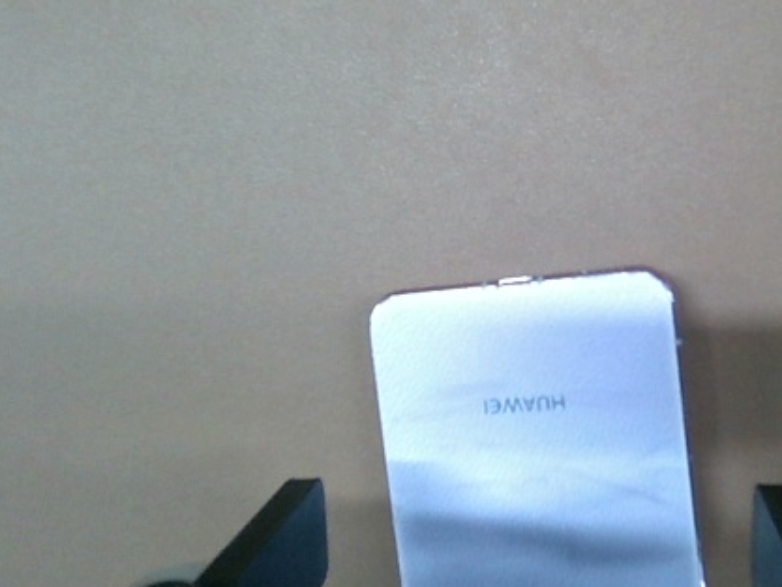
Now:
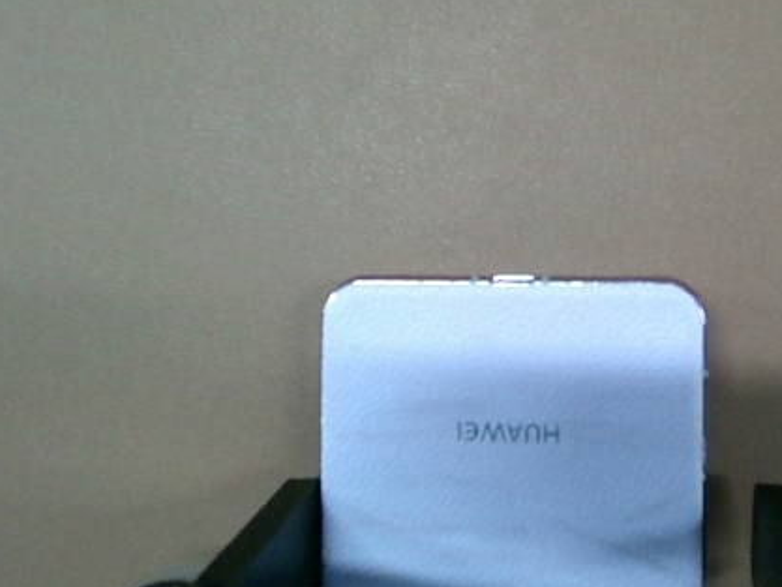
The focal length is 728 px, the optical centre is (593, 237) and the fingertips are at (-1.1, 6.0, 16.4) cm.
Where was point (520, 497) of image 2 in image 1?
[539, 454]
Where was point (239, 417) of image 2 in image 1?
[316, 408]
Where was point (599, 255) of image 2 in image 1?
[588, 252]
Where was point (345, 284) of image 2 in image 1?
[384, 298]
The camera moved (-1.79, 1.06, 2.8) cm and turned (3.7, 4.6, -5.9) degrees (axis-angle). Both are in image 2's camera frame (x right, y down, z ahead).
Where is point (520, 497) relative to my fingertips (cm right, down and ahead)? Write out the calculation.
Same point in image 1: (539, 454)
Lens distortion: small
Corrected for the turn = (539, 454) rotated by (-3.7, -4.6, 5.9) degrees = (453, 499)
Parallax in x = 453 - 520 = -67 px
Pixels from centre = 453 - 593 = -140 px
Depth = (focal length * move right - pixels from centre * move ahead) / parallax = (728 * (-1.79) - (-140) * 2.8) / (-67) = (-1303.12 - (-392)) / (-67) = -911.12 / (-67) = 13.6 cm
Right of the camera = (x - centre x) * depth / focal length = (520 - 593) * 13.6 / 728 = -1.4 cm
Down from the camera = (y - centre y) * depth / focal length = (497 - 237) * 13.6 / 728 = 4.9 cm
Offset = (right, down, depth) - fingertips = (-1.4, 4.9, 13.6) - (-1.1, 6.0, 16.4) = (-0.3, -1.1, -2.8) cm
If I closed now, would that point be between the fingertips? maybe
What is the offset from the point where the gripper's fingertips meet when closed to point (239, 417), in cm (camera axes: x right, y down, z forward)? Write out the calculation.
Same point in image 1: (316, 408)
Lens distortion: small
Corrected for the turn = (316, 408) rotated by (-3.7, -4.6, 5.9) degrees = (222, 431)
Parallax in x = 222 - 239 = -17 px
Pixels from centre = 222 - 593 = -371 px
Depth = (focal length * move right - pixels from centre * move ahead) / parallax = (728 * (-1.79) - (-371) * 2.8) / (-17) = (-1303.12 - (-1038.8)) / (-17) = -264.32 / (-17) = 15.5 cm
Right of the camera = (x - centre x) * depth / focal length = (239 - 593) * 15.5 / 728 = -7.5 cm
Down from the camera = (y - centre y) * depth / focal length = (417 - 237) * 15.5 / 728 = 3.8 cm
Offset = (right, down, depth) - fingertips = (-7.5, 3.8, 15.5) - (-1.1, 6.0, 16.4) = (-6.4, -2.2, -0.9) cm
If I closed now, would that point be between the fingertips? no
